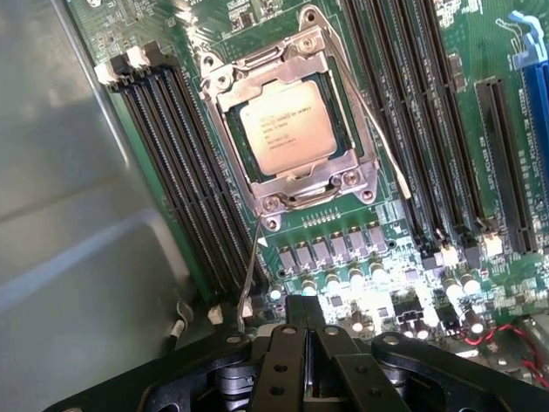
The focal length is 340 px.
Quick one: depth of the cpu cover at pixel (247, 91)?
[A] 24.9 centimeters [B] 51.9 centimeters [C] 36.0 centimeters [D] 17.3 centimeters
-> D
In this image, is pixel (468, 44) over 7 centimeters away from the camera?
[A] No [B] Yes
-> B
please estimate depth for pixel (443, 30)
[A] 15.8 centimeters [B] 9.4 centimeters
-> A
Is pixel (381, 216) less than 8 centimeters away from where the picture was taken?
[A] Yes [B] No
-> B
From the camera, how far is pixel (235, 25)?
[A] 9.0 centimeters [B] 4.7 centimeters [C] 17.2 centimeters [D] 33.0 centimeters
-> C
